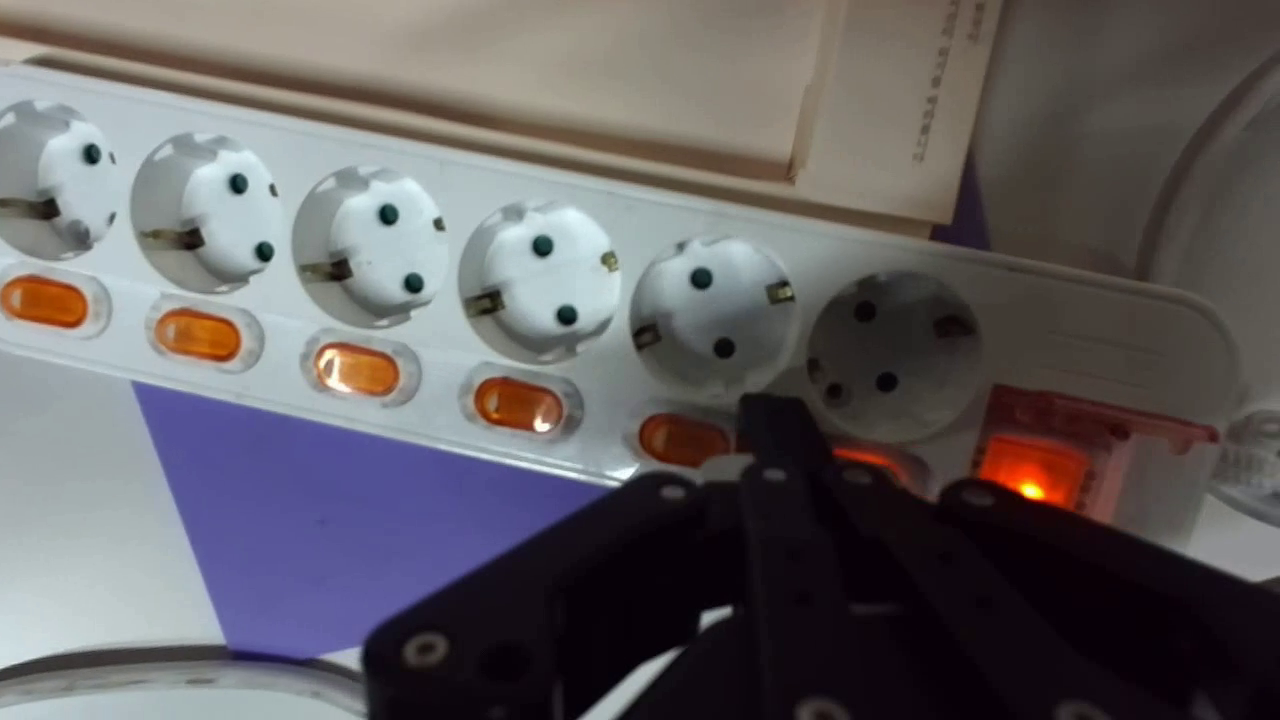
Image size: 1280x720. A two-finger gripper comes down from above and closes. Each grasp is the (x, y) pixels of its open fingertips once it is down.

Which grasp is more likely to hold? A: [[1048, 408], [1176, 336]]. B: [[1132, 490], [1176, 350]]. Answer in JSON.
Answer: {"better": "B", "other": "slips"}

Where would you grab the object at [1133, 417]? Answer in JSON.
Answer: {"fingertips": [[1060, 419], [1229, 412]]}

